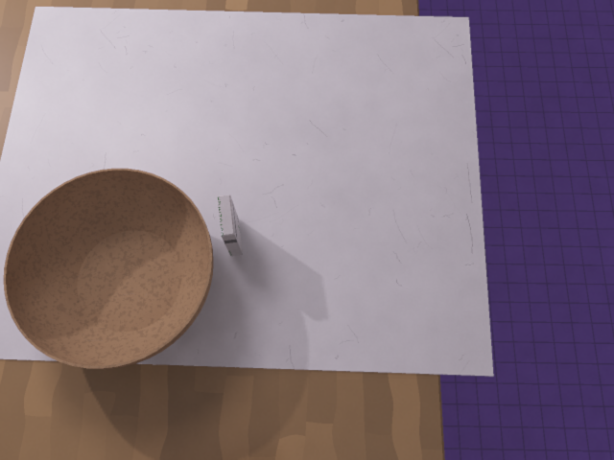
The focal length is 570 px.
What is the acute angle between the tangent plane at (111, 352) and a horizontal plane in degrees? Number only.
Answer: 47
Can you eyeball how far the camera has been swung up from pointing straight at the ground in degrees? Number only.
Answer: 19
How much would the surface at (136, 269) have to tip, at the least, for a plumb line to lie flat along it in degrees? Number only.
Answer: 90
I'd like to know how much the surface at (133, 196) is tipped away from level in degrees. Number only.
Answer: 54
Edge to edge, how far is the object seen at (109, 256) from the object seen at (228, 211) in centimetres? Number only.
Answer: 0.8
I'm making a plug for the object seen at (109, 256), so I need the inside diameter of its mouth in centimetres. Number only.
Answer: 14.7
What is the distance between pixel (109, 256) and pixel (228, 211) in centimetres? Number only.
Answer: 11.8
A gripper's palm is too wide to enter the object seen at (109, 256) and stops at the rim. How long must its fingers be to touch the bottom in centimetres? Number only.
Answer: 5.2
